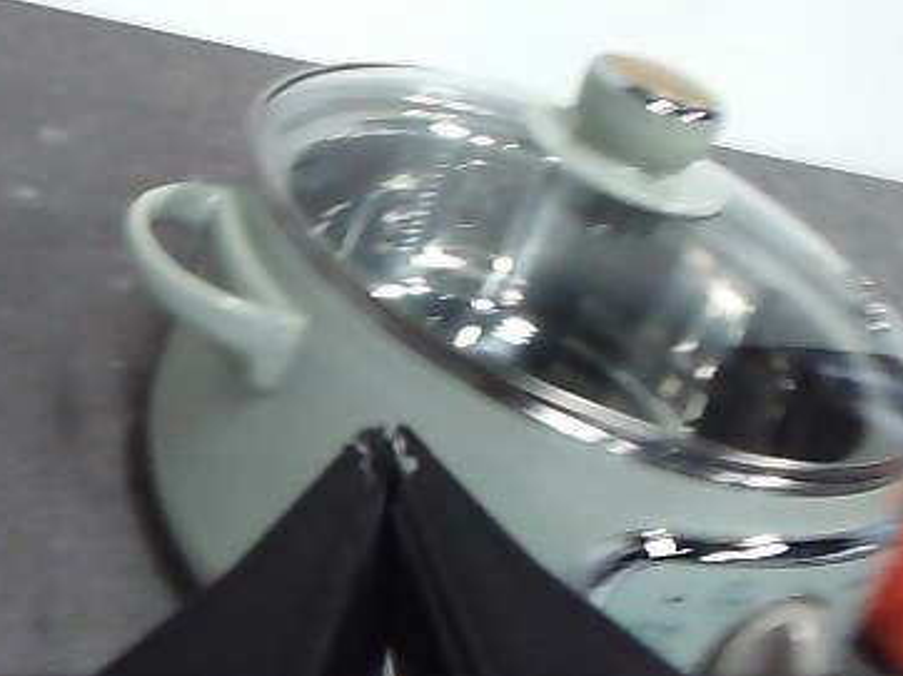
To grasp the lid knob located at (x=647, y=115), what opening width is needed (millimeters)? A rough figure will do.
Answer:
42 millimeters
